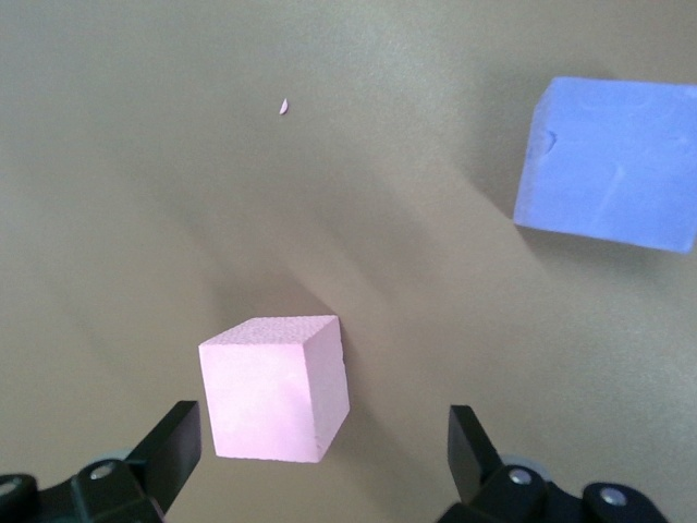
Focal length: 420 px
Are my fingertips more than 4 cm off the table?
Yes
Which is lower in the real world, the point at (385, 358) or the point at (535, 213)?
point at (385, 358)
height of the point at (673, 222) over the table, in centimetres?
6
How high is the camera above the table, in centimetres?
24
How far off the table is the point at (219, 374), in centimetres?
6
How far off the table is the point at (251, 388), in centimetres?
6
